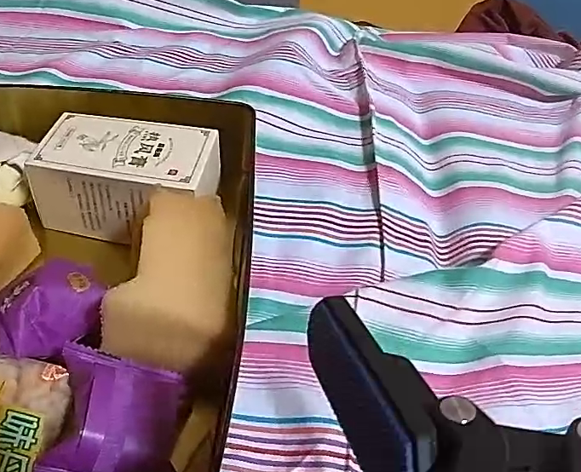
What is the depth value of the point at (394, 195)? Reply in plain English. That's 13.2 in.
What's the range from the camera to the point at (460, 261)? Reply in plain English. Estimated at 12.6 in.
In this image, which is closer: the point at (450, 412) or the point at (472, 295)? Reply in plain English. The point at (450, 412) is in front.
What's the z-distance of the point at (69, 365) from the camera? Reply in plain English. Approximately 7.6 in.
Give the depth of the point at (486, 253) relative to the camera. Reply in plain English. The point at (486, 253) sits about 12.5 in away.
